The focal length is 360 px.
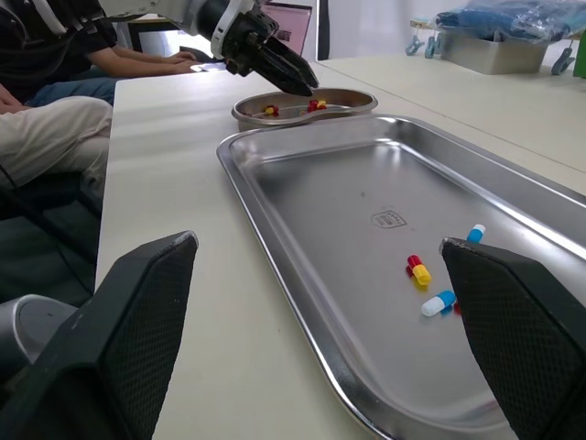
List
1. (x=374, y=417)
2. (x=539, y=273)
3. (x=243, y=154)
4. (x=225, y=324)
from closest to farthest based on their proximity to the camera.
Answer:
(x=539, y=273) < (x=374, y=417) < (x=225, y=324) < (x=243, y=154)

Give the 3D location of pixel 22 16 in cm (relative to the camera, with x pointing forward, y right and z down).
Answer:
(30.9, -23.6, -17.8)

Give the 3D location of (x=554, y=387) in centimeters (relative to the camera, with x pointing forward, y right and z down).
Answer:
(6.1, 4.5, 2.9)

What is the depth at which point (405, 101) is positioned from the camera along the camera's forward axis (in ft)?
1.78

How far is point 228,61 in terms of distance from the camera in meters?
0.39

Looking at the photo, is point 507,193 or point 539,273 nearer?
point 539,273

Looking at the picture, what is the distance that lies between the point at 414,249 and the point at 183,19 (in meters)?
0.31

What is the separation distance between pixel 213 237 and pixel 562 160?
353 mm

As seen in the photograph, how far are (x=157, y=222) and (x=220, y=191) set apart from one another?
0.203 feet

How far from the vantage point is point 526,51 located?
0.67 metres

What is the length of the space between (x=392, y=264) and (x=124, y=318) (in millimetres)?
190

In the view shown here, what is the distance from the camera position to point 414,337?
0.585 feet

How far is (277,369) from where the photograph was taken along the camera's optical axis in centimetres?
16.9

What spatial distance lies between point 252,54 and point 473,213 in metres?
0.26

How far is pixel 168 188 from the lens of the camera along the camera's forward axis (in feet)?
1.06

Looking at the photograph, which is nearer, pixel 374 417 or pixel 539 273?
pixel 539 273

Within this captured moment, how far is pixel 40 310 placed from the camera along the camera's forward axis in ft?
1.13

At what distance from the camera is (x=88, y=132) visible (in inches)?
40.16

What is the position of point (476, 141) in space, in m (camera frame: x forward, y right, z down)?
(0.404, 0.210, -0.091)

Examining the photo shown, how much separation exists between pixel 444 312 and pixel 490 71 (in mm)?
679

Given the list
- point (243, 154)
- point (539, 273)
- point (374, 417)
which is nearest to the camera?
point (539, 273)

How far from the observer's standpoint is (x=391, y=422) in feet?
0.39
